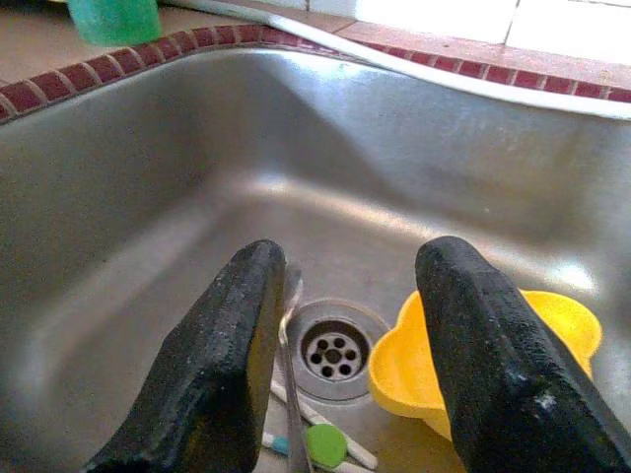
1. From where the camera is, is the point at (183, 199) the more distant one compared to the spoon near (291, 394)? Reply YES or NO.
YES
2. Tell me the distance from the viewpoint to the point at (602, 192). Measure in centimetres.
~27.0 centimetres
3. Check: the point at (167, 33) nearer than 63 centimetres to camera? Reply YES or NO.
YES
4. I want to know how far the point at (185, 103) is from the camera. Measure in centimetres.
~32.5 centimetres
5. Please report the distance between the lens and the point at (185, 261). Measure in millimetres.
~336 millimetres
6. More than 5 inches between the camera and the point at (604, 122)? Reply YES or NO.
YES
